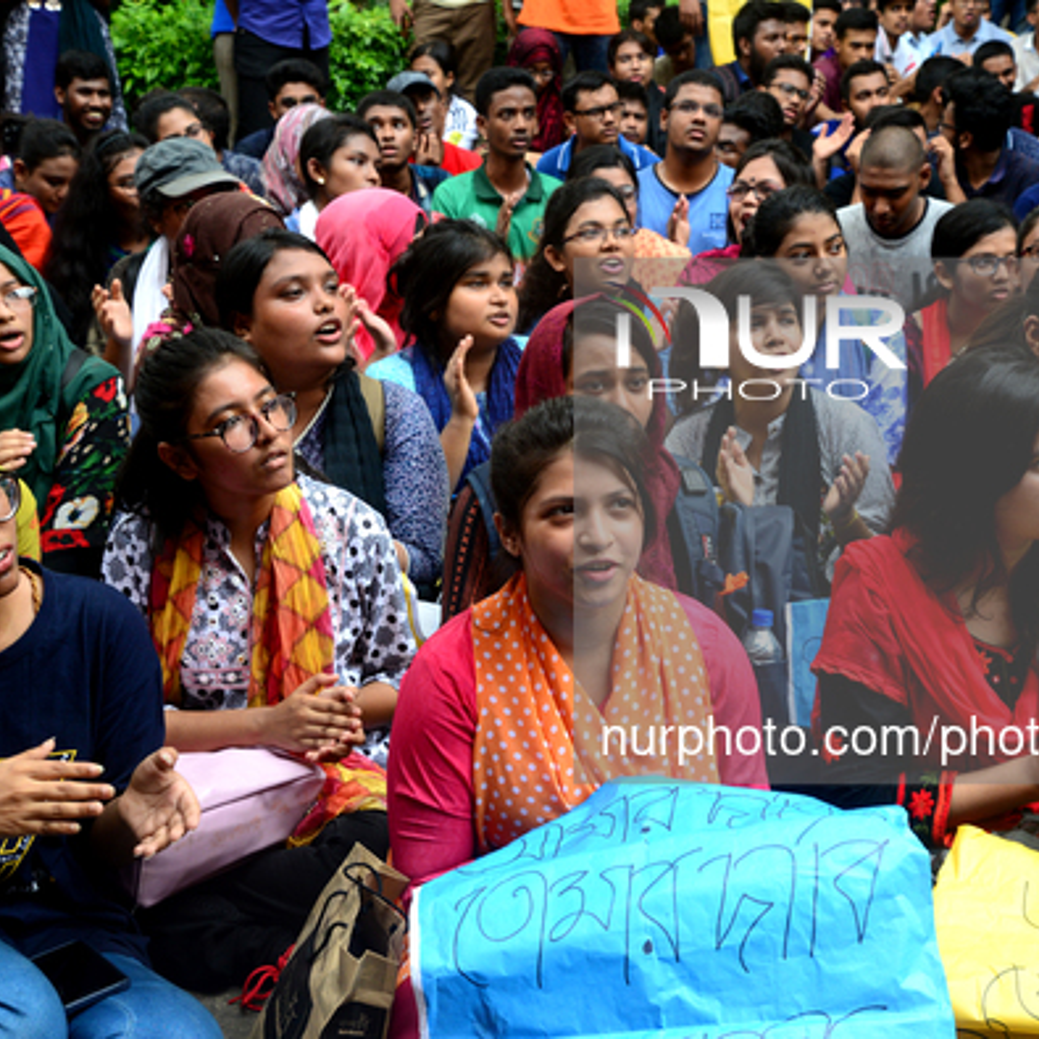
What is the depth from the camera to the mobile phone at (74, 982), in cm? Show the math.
Edges: (63, 1006), (127, 976)
Real size parallel to the image plane ≈ 11.1 cm
Apparent size = √((127 − 63)² + (1006 − 976)²) = 71 px
Focal length ≈ 1370 px
Depth = focal length × real size / apparent size = 1370 × 11.1 / 71 = 214.2 cm
